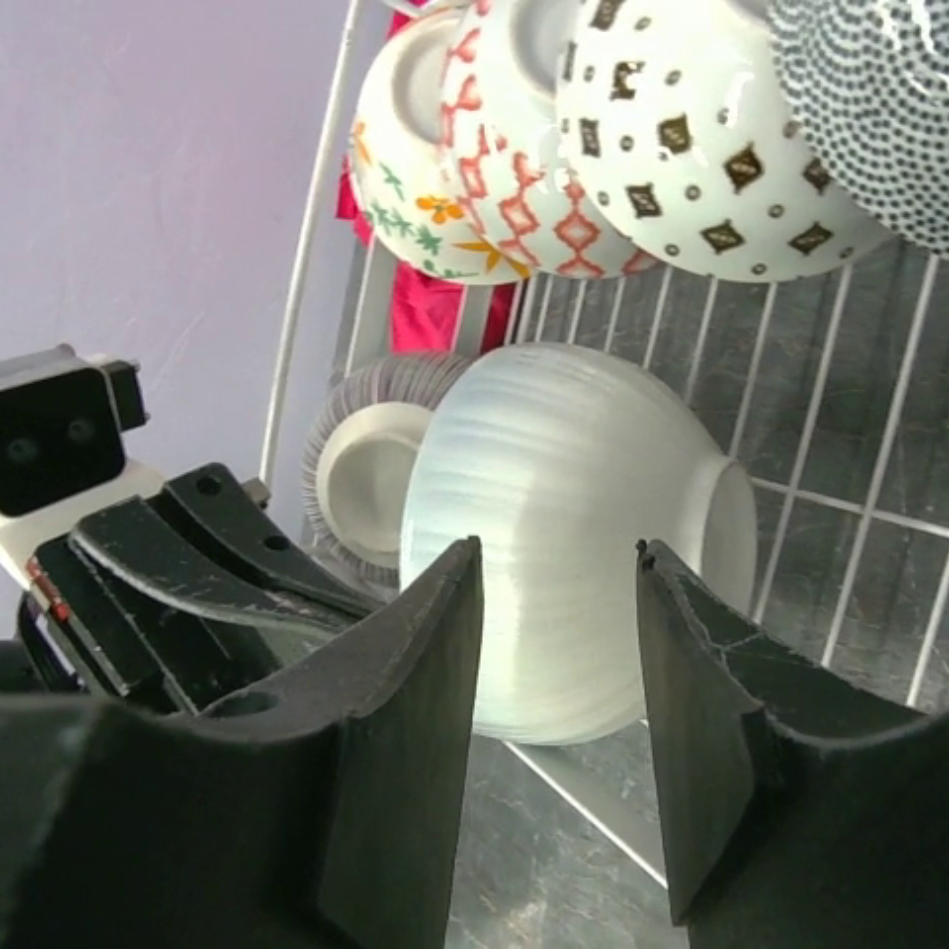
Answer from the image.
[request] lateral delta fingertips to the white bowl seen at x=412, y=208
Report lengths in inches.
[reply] Estimate: 2.3 inches to the left.
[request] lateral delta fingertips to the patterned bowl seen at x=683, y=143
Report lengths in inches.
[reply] Estimate: 1.2 inches to the right.
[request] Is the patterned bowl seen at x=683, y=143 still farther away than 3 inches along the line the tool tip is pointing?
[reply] yep
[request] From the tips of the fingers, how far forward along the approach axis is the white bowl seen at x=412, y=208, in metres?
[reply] The white bowl seen at x=412, y=208: 0.197 metres.
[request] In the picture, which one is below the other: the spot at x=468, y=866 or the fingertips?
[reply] In the picture, the spot at x=468, y=866 is below the fingertips.
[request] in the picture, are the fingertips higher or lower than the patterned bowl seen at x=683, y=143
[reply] The fingertips are lower in the picture.
